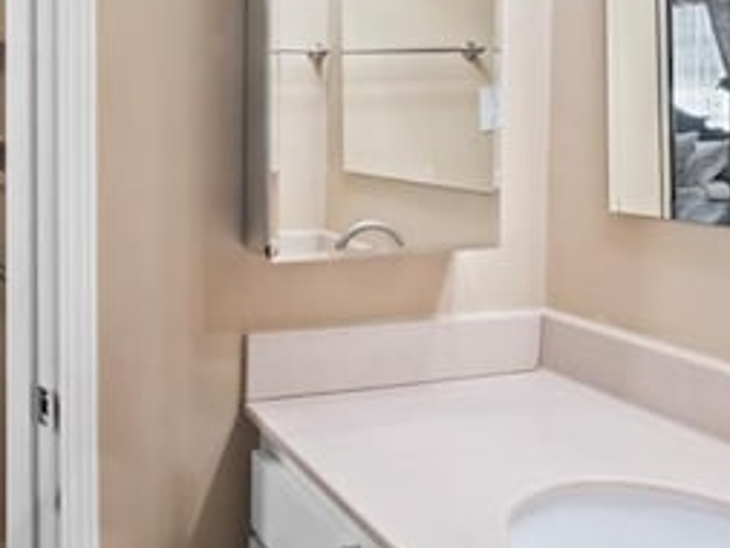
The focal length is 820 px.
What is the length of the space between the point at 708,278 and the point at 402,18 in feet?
1.98

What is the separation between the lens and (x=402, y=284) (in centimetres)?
144

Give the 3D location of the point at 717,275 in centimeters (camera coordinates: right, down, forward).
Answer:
(50, -1, 126)

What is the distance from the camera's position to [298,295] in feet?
4.46

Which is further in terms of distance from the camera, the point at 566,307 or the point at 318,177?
the point at 566,307

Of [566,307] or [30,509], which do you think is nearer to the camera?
[30,509]

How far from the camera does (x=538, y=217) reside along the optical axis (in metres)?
1.54

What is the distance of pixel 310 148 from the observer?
124 cm

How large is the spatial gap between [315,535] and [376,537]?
0.19 meters

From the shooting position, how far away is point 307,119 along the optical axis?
1232 mm

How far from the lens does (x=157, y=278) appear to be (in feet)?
4.11

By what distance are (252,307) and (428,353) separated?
1.05 feet

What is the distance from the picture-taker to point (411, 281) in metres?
1.45

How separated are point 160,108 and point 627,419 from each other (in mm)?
843

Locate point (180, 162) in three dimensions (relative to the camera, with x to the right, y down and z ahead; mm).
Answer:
(-290, -175, 1244)

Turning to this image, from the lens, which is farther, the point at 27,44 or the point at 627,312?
the point at 627,312

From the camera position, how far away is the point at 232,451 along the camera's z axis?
4.43ft

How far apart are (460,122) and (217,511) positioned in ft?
2.44

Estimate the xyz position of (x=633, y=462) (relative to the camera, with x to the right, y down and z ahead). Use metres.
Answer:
(0.34, 0.23, 1.15)

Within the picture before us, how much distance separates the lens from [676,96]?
1268mm

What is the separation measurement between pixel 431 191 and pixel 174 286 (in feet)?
1.47
